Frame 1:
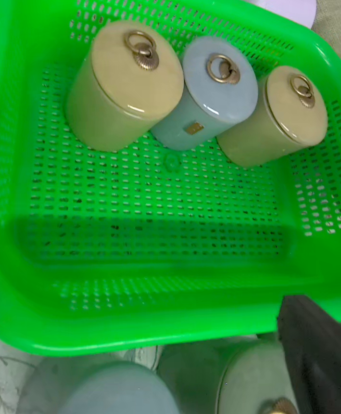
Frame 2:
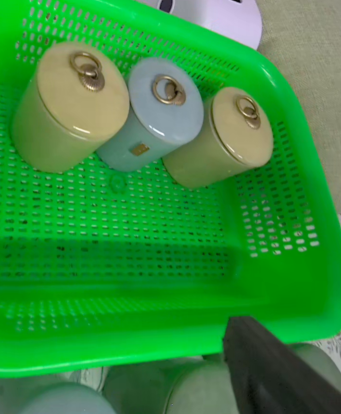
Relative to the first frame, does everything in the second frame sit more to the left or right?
Left.
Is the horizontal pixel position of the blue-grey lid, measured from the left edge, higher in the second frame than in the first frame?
No.
